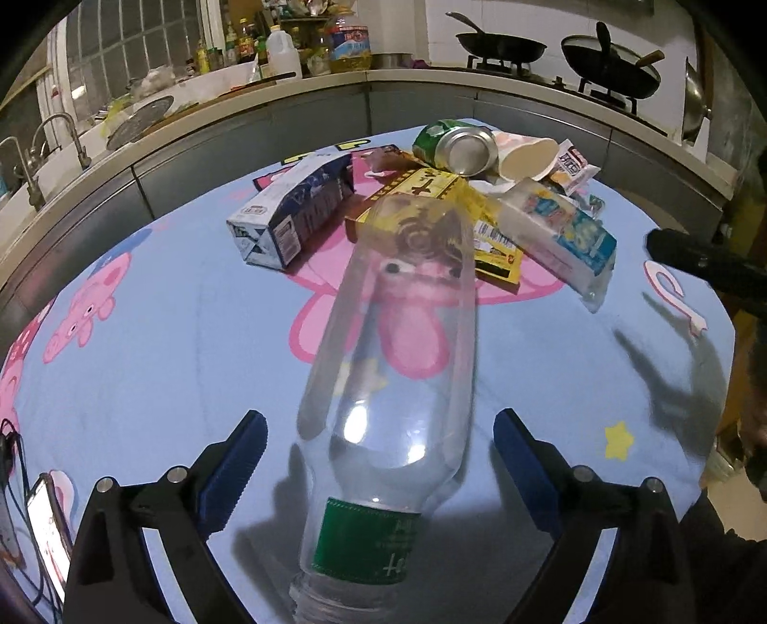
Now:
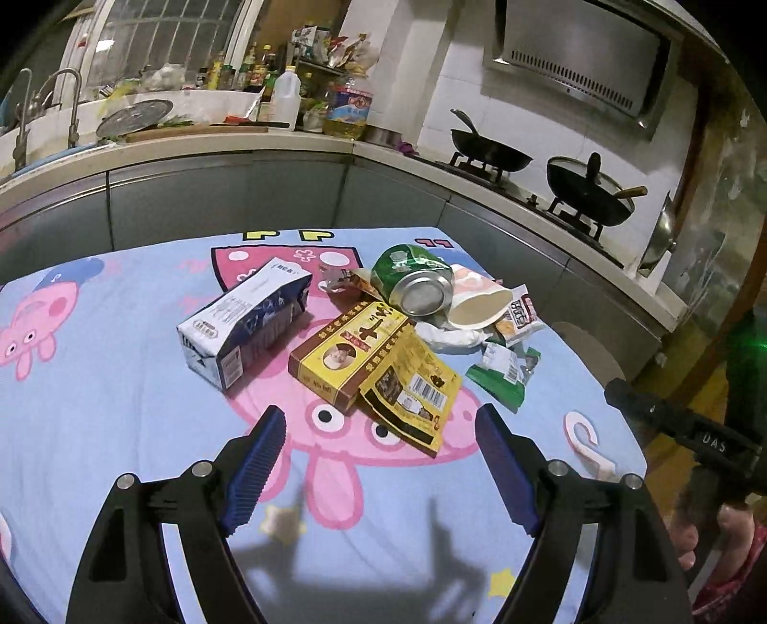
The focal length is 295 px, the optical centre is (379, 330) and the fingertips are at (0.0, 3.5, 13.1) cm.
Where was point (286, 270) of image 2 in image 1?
[326, 155]
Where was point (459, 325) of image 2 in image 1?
[513, 179]
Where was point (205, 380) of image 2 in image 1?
[264, 267]
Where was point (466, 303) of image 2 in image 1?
[513, 154]
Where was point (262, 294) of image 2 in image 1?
[305, 173]
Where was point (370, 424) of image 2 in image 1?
[442, 268]
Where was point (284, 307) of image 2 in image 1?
[329, 181]
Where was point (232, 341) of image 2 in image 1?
[282, 211]
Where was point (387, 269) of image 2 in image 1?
[426, 139]
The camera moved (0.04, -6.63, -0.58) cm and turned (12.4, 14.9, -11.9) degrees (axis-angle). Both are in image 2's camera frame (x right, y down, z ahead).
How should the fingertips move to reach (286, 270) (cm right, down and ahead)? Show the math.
Match in image 1: (326, 155)
Lens distortion: too large to triangulate
Depth by eye ~ 24.7 cm
Right of the camera ~ -8.1 cm
Down from the camera ~ -5.3 cm
Offset = (right, down, depth) - fingertips = (-8.1, -5.3, 24.7) - (0.0, 3.5, 13.1) = (-8.1, -8.8, 11.6) cm
Between the fingers? no
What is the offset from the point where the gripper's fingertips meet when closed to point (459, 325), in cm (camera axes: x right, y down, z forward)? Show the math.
Match in image 1: (513, 179)
Lens distortion: too large to triangulate
Depth by eye ~ 32.0 cm
Right of the camera ~ 9.0 cm
Down from the camera ~ -0.5 cm
Offset = (right, down, depth) - fingertips = (9.0, -0.5, 32.0) - (0.0, 3.5, 13.1) = (9.0, -4.0, 18.9) cm
Between the fingers? no
